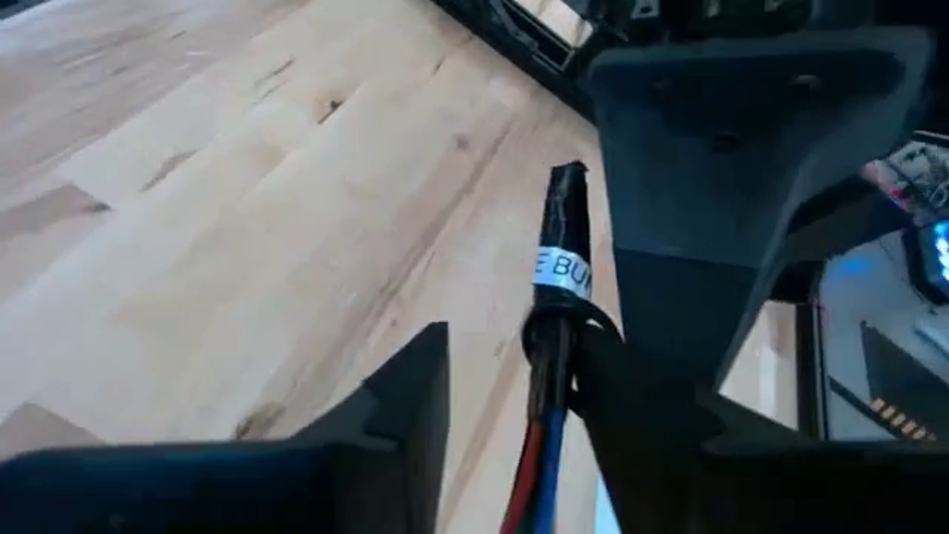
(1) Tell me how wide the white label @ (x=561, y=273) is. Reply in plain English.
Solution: 1.3 cm or so.
